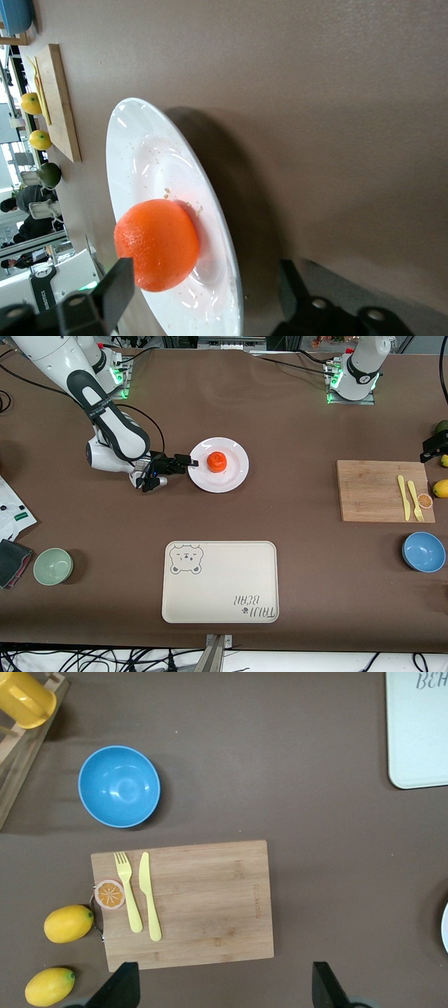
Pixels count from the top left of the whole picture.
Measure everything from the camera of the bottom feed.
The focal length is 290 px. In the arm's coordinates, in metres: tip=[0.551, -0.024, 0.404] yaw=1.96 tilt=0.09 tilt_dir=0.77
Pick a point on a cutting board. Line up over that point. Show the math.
Cutting board: at (186, 903)
Spot straight below the gripper: (232, 853)
Gap right in the picture ≈ -0.091 m
Gap up in the picture ≈ -0.095 m
Picture right, in the arm's axes = (cos(yaw), sin(yaw)) = (cos(1.96), sin(1.96)) = (-0.379, 0.925)
Picture up, in the arm's axes = (-sin(yaw), cos(yaw)) = (-0.925, -0.379)
Move = gap right × picture right + gap up × picture up = -0.091 × (-0.379, 0.925) + (-0.095) × (-0.925, -0.379) = (0.122, -0.048) m
New position = tip + move = (0.551, -0.024) + (0.122, -0.048) = (0.673, -0.072) m
Length of the move = √(0.122² + (-0.048)²) = 0.131 m
Lined up already (within 0.02 m)? 0.131 ≥ 0.02, so no
